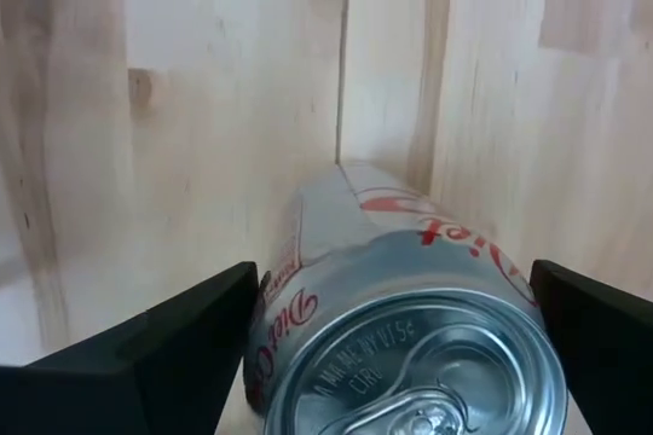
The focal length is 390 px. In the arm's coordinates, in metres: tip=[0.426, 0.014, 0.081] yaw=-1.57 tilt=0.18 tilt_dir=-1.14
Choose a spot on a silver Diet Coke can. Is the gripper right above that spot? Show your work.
Silver Diet Coke can: pixel (403, 315)
Going straight down, the gripper lands at: (403, 282)
Offset right in the picture ≈ -0.009 m
Offset up in the picture ≈ 0.008 m, ignoring height (the point only appears below the landing spot because of the viewpoint)
Picture right, in the arm's axes = (cos(yaw), sin(yaw)) = (cos(-1.57), sin(-1.57)) = (0.001, -1.000)
Picture up, in the arm's axes = (-sin(yaw), cos(yaw)) = (1.000, 0.001)
Move = offset right * picture right + offset up * picture up = -0.009 * (0.001, -1.000) + 0.008 * (1.000, 0.001) = (0.008, 0.009) m
Target = tip + move = (0.426, 0.014) + (0.008, 0.009) = (0.434, 0.023) m
Distance to move = sqrt(0.008^2 + 0.009^2) = 0.012 m
Lined up (within 0.02 m)? 0.012 < 0.02, so yes
